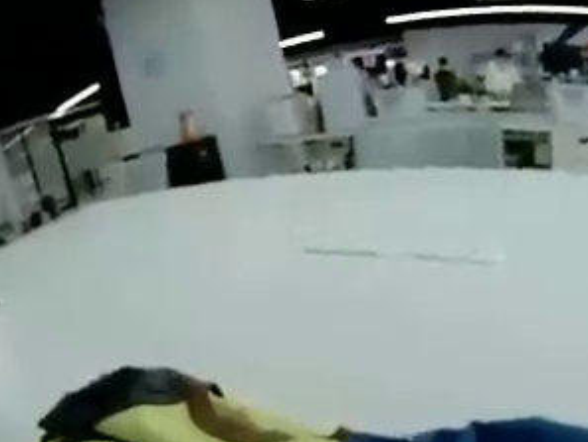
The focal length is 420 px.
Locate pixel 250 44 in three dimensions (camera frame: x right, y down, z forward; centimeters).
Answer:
(-32.5, -147.3, 325.7)

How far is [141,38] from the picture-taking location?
10.110ft

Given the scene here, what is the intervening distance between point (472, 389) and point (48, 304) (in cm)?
69.3

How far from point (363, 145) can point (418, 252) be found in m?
0.76

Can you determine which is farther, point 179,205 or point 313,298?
point 179,205

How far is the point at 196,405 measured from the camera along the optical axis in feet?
0.88

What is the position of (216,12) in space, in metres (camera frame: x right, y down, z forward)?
(-0.549, -1.649, 2.963)

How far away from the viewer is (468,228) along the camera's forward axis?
24.59 inches

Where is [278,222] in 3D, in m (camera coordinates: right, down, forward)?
(-0.031, 0.004, 0.839)

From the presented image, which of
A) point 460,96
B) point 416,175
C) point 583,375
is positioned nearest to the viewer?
point 583,375

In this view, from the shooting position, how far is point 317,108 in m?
2.70

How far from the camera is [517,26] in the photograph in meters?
5.23

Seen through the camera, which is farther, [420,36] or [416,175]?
[420,36]

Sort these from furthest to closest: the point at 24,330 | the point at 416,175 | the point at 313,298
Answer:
the point at 416,175 > the point at 24,330 > the point at 313,298

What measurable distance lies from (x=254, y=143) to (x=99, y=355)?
112.81 inches

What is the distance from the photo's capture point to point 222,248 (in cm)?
74.2

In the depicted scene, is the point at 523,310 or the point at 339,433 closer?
the point at 339,433

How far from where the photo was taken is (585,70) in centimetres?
447.1

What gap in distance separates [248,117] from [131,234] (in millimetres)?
2310

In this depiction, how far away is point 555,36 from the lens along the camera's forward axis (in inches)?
192.39

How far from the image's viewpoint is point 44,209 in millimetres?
5118

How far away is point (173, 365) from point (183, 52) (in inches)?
119.14

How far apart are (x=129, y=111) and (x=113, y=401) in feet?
11.55
